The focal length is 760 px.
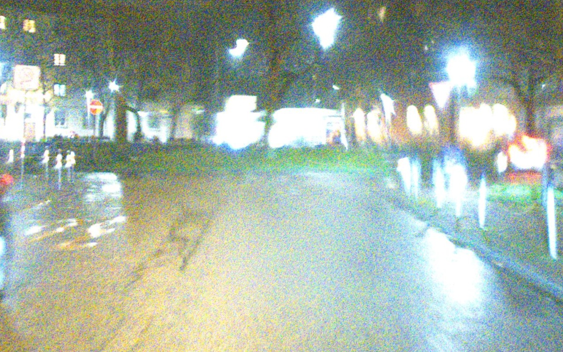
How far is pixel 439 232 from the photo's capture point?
11952 millimetres

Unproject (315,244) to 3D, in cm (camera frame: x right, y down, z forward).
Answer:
(46, 89, 1052)

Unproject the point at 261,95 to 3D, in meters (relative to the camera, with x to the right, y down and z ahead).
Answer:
(-0.81, -3.21, 31.89)

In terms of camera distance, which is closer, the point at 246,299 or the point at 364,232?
the point at 246,299

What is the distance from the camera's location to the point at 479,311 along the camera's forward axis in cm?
666

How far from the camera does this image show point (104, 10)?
3394 cm

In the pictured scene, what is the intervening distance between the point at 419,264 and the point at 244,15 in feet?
92.4

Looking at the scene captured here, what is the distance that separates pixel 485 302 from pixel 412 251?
3072 mm

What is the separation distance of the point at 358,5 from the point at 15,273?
89.8 ft

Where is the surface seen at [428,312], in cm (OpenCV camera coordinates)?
(128, 113, 662)

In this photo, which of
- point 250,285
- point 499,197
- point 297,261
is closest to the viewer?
point 250,285

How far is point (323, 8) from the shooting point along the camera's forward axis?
33.1 metres

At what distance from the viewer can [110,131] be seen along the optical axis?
33432 mm

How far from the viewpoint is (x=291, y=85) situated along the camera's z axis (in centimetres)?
3188

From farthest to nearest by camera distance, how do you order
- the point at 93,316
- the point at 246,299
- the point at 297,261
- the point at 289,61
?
the point at 289,61 > the point at 297,261 > the point at 246,299 > the point at 93,316

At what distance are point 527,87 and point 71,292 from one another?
114 feet

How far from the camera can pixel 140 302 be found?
7050 mm

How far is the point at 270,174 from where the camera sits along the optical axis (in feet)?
105

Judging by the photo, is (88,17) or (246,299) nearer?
(246,299)

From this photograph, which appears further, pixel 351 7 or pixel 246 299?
pixel 351 7

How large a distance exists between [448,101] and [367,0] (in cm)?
1147

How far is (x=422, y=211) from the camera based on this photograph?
14.9m

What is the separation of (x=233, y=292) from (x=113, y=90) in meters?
27.3
